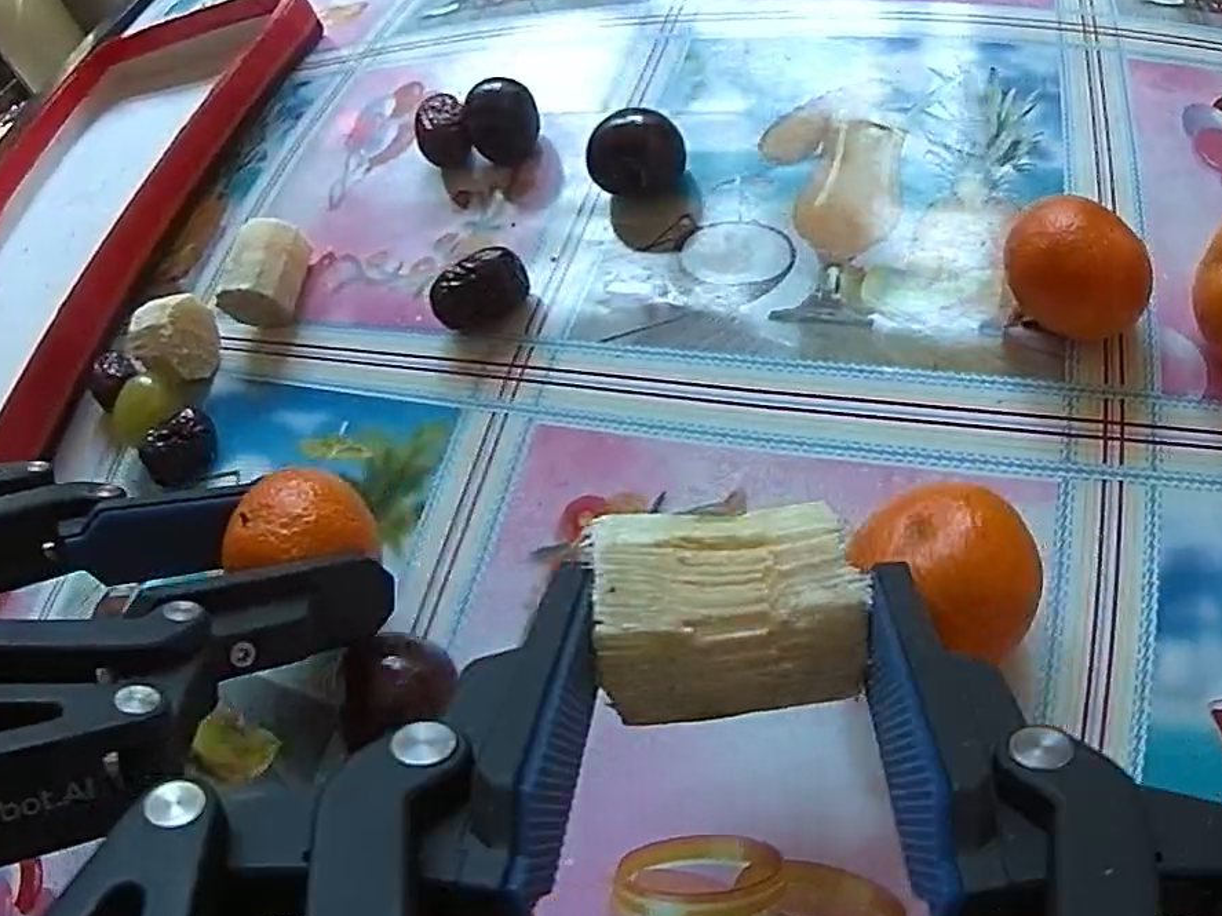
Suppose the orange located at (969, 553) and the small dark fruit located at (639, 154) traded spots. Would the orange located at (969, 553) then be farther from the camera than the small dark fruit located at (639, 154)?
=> yes
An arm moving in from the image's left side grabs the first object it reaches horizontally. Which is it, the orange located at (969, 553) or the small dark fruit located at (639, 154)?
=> the small dark fruit
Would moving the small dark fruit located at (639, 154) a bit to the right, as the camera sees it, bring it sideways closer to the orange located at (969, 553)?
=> yes
